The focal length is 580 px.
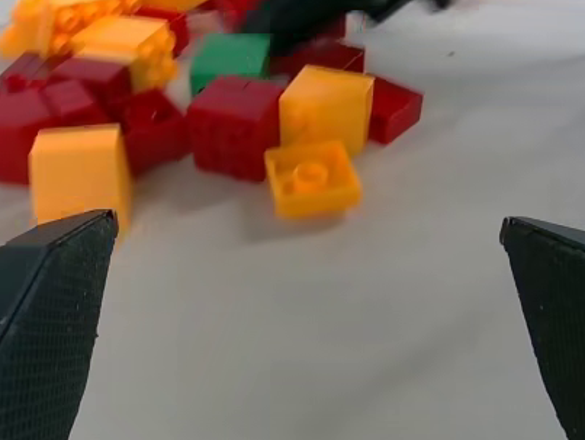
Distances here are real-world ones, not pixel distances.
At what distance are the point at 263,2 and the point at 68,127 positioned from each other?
0.13m

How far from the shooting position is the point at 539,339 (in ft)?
0.30

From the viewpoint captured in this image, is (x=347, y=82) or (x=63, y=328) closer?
(x=63, y=328)

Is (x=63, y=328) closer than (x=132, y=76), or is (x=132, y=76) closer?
(x=63, y=328)

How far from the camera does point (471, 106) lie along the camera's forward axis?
0.935ft

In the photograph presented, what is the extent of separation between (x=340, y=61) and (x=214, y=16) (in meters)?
0.12

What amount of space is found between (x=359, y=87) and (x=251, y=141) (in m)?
0.05

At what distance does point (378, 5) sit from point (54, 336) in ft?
0.85

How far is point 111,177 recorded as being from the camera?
209 mm

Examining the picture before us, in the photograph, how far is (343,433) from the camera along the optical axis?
152 mm

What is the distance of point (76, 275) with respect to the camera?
81 mm

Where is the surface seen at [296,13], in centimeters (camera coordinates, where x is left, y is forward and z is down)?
(-0.2, 28.8, -10.5)

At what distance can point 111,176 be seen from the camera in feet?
0.68

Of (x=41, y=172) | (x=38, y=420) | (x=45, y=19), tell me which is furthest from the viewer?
(x=45, y=19)

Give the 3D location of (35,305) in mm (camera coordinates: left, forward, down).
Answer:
(31, 67, 10)

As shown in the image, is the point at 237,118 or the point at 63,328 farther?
the point at 237,118

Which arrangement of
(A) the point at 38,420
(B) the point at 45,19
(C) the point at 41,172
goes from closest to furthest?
1. (A) the point at 38,420
2. (C) the point at 41,172
3. (B) the point at 45,19

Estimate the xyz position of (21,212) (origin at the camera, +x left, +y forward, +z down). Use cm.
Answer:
(11.0, 22.8, -0.3)

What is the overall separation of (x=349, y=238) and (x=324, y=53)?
123 mm

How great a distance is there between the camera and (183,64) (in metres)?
0.32

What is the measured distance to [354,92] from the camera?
235mm

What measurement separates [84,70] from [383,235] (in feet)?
0.49

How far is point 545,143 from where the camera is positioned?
10.38 inches
